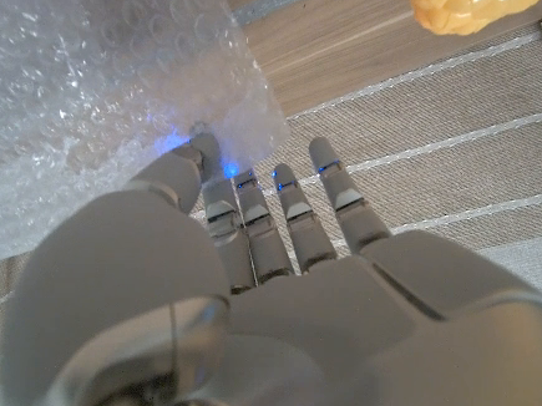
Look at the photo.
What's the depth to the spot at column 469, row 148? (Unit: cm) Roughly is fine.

46 cm

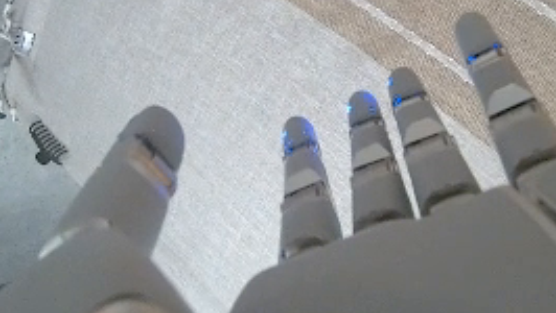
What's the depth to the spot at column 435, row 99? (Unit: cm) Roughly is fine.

59 cm

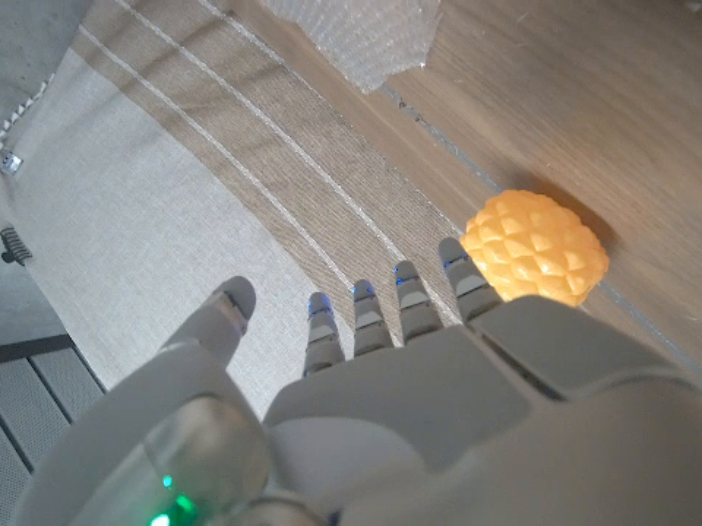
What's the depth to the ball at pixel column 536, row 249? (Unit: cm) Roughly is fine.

23 cm

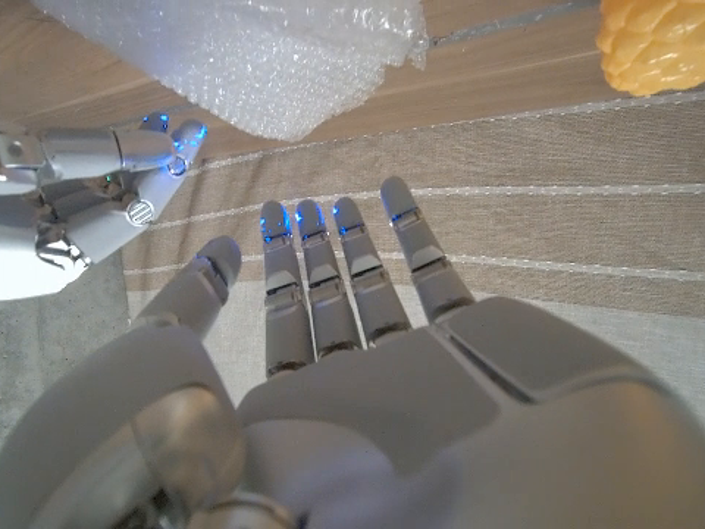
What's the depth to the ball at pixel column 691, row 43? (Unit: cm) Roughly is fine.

22 cm

